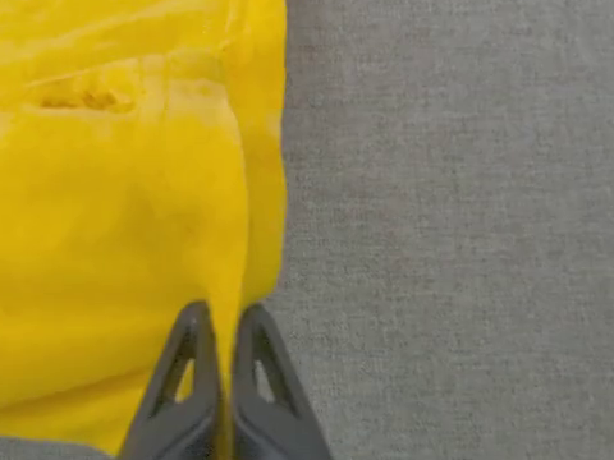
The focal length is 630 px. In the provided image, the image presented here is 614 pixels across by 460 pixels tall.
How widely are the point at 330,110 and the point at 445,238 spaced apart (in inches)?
1.94

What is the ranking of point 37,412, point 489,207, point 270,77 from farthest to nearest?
point 489,207 → point 270,77 → point 37,412

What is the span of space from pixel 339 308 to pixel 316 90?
0.214ft

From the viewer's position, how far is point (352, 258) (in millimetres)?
178

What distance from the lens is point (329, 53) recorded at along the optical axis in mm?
195

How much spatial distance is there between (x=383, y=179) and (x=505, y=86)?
0.163 feet

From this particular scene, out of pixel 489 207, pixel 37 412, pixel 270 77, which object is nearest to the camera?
pixel 37 412

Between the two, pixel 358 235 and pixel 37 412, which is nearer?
pixel 37 412

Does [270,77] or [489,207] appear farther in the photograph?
[489,207]

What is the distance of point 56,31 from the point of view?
17.1cm

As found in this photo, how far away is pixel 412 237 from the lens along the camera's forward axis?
0.596 ft

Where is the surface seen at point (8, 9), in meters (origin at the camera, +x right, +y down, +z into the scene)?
(-0.086, -0.064, 0.173)

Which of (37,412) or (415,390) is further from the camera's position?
(415,390)

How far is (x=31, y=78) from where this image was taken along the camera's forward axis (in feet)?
0.521

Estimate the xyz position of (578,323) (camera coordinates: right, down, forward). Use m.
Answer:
(0.073, 0.026, 0.182)

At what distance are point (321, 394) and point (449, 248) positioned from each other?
0.054m

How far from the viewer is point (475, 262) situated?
18.2cm

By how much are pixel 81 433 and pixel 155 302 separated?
0.043 m

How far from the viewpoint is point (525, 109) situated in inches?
7.79

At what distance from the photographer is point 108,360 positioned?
13.3cm

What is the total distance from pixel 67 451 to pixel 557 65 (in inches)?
7.12

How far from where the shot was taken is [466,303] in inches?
7.05

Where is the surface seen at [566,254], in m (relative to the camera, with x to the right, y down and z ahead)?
(0.071, 0.007, 0.187)
